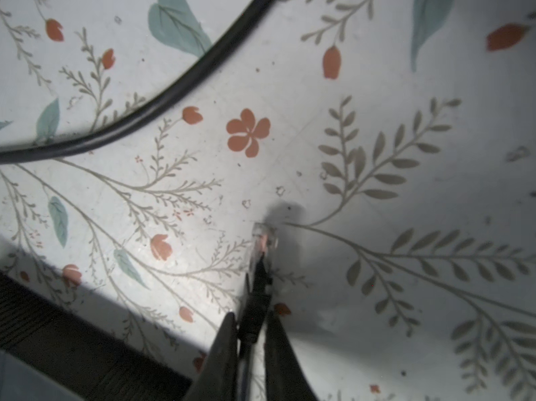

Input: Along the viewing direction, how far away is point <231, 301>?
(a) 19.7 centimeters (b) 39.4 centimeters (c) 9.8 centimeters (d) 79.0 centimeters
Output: c
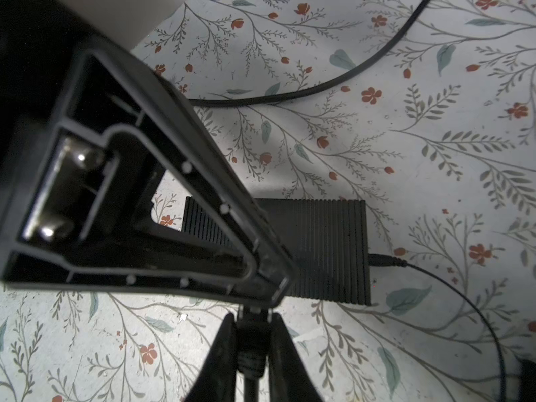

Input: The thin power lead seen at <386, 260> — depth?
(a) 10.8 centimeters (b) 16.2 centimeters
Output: b
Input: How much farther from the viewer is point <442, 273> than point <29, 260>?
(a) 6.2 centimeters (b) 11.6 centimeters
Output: b
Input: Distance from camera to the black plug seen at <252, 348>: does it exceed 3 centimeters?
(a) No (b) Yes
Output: b
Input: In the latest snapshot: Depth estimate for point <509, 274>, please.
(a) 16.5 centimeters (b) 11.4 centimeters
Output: a
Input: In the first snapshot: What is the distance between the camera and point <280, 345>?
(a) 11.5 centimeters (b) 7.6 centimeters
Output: b
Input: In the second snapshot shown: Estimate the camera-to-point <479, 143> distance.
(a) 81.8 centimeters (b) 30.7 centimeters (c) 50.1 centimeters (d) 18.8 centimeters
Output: d
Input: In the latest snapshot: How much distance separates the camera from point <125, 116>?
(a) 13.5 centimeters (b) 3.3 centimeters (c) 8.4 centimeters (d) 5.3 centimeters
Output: d
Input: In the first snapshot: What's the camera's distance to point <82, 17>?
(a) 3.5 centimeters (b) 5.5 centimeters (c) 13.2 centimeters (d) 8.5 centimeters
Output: d
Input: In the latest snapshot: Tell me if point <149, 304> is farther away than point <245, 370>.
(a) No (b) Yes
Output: b
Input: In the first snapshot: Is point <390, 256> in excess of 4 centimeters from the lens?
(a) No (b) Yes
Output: b
